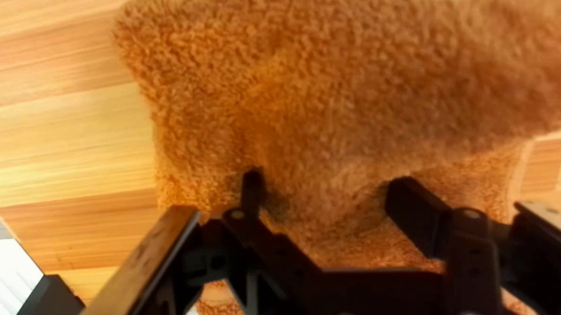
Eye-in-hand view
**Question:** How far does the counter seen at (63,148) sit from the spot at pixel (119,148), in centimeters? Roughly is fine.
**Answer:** About 3 cm.

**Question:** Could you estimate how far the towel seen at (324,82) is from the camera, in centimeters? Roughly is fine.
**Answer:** 13 cm or so.

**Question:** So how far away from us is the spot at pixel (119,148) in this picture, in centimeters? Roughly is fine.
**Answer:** The spot at pixel (119,148) sits about 17 cm away.

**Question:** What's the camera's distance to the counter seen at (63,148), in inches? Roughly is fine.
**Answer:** About 7 in.

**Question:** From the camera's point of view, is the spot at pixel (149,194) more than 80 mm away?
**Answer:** yep

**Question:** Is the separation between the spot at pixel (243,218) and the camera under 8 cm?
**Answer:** nope

